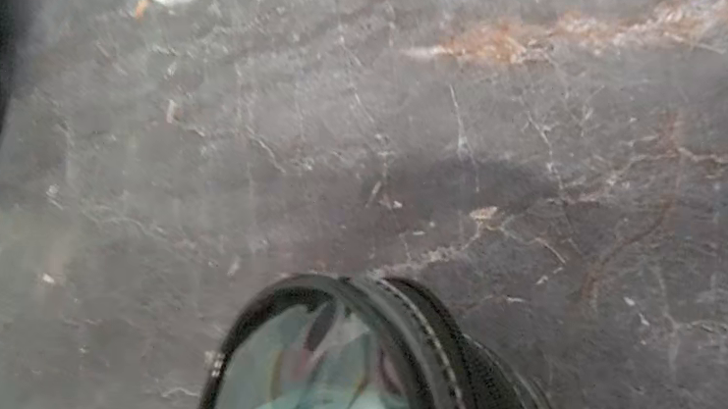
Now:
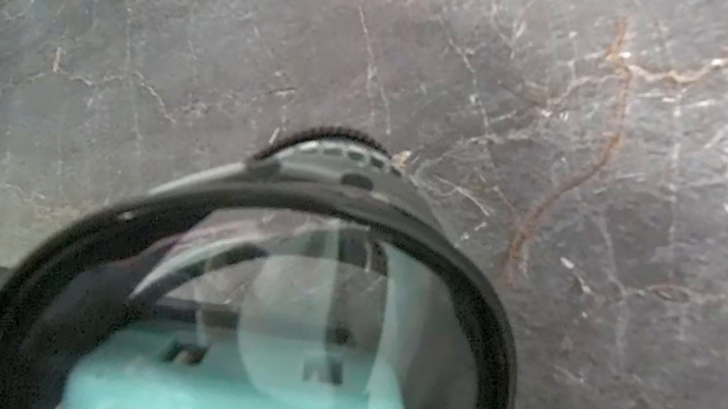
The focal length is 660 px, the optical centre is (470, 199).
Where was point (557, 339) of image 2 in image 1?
[622, 361]
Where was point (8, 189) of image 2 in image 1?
[127, 223]
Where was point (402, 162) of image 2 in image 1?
[489, 215]
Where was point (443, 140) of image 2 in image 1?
[525, 199]
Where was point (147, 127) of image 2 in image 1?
[260, 176]
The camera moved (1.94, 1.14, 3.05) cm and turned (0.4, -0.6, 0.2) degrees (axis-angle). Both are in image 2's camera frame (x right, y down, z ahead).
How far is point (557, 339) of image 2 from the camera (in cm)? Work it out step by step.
Match in image 1: (622, 361)
Lens distortion: small, but non-square pixels can throw off triangulation
Depth ~ 10.9 cm
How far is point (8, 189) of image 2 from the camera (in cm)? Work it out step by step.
Match in image 1: (127, 223)
Lens distortion: small
Corrected for the turn = (127, 223) rotated by (-0.4, 0.6, -0.2) degrees = (136, 229)
Parallax in x = 136 - 8 = 128 px
Pixels from centre = 136 - 470 = -334 px
Depth = (focal length * move right - pixels from centre * move ahead) / parallax = (660 * 1.94 - (-334) * 3.05) / 128 = (1280.4 - (-1018.7)) / 128 = 2299.1 / 128 = 18.0 cm
